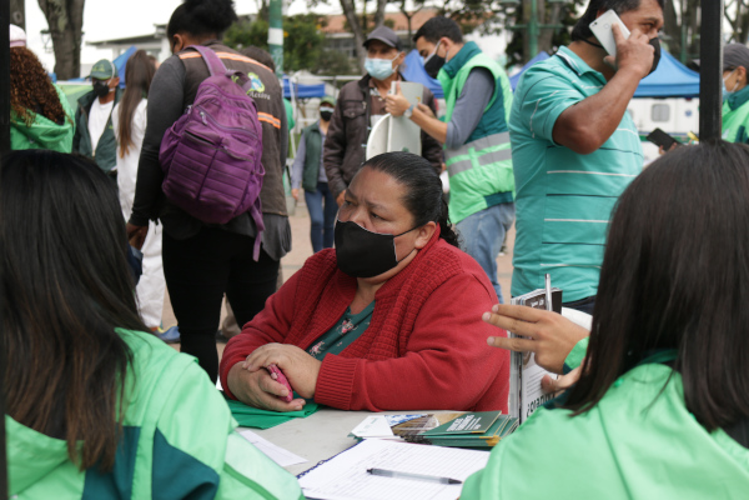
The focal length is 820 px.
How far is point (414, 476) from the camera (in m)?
1.653
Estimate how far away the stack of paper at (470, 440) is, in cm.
185.2
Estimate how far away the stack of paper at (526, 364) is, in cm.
176.1
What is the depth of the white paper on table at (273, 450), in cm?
182.9
